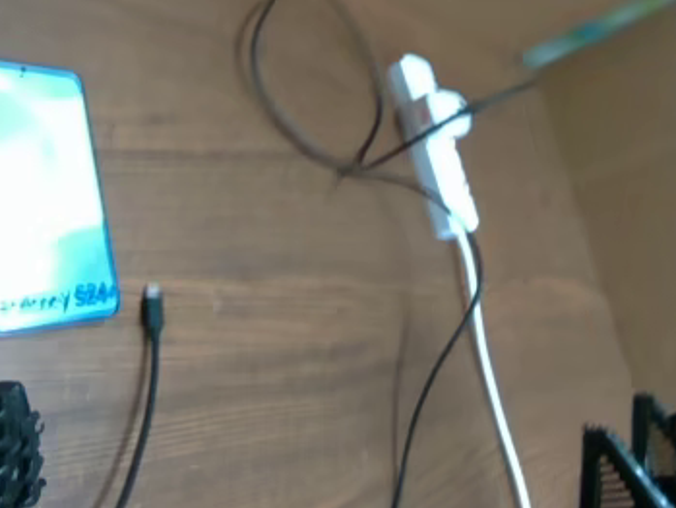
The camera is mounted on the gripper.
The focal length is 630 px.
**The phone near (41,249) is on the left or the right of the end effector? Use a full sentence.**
Relative to the gripper, the phone near (41,249) is on the left.

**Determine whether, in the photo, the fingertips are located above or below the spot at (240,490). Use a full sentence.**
The fingertips appear above the spot at (240,490) in the photo.

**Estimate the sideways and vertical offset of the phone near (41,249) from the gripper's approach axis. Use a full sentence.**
It's 6.5 in left and 4.3 in down in the gripper's frame.

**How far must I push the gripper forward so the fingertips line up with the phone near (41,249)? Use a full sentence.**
The phone near (41,249) lies ahead of the gripper tips, along the gripper axis, by 9.0 in.

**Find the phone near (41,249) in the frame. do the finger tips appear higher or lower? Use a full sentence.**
In the frame, the finger tips appear lower than the phone near (41,249).

